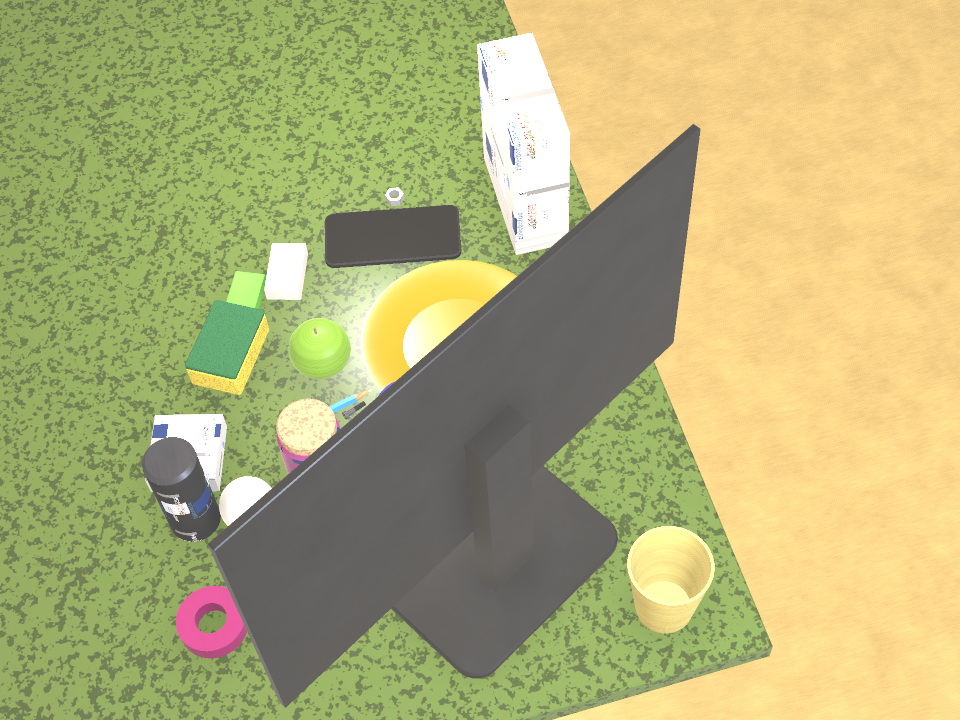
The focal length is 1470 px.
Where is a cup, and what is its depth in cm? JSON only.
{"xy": [669, 576], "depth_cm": 146.7}
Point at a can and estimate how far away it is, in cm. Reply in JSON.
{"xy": [181, 488], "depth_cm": 142.6}
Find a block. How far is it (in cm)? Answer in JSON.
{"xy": [286, 271], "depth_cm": 168.0}
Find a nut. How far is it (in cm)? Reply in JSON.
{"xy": [393, 193], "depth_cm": 175.7}
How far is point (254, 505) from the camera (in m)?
1.054
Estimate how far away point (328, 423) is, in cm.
145.5
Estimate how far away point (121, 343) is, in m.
1.662
